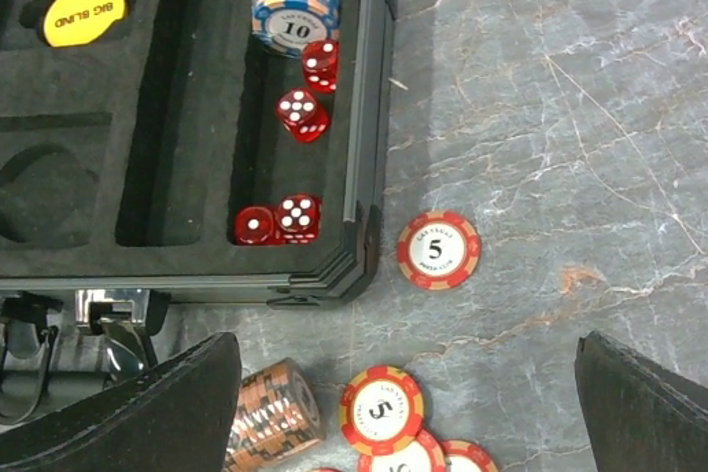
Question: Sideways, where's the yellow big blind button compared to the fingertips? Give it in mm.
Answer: 176 to the left

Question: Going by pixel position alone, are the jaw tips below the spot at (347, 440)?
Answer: no

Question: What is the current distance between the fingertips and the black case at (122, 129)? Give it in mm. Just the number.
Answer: 198

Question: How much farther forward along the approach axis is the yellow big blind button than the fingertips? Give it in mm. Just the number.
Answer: 234

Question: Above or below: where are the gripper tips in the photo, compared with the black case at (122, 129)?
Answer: below

